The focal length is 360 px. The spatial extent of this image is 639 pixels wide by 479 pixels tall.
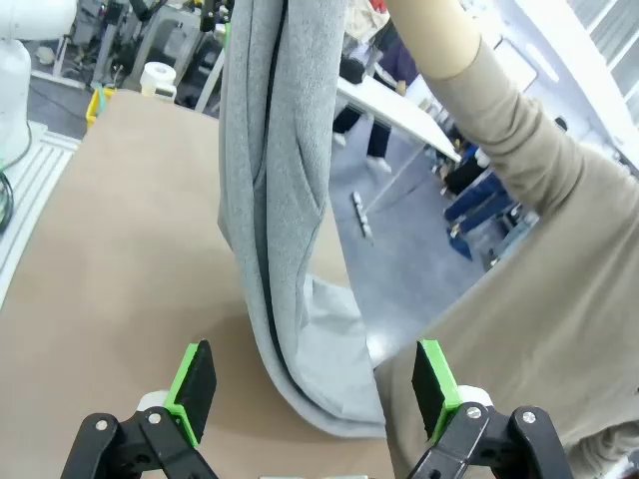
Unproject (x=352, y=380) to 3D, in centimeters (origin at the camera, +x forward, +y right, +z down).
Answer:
(57.3, 5.5, 21.1)

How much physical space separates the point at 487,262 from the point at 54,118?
150.71 inches

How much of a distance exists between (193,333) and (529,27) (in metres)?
5.342

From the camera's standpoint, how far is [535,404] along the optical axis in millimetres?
419

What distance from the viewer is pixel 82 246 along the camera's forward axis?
1.500 ft

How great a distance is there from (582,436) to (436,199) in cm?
356.7

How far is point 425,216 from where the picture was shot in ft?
10.814

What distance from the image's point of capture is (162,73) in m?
1.691

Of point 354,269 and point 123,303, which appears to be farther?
point 354,269

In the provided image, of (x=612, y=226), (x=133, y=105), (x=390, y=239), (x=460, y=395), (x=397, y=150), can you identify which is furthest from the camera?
(x=397, y=150)

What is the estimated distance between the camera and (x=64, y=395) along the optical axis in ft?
1.066

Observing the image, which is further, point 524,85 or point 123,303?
point 524,85

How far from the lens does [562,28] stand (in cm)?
315.7

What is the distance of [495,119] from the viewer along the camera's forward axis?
36.9cm

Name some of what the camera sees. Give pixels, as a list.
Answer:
- pants (285, 230)

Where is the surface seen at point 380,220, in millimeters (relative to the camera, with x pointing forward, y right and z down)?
(2759, 468, -249)

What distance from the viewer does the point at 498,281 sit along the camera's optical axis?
1.694ft

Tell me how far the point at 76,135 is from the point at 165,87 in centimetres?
58.9
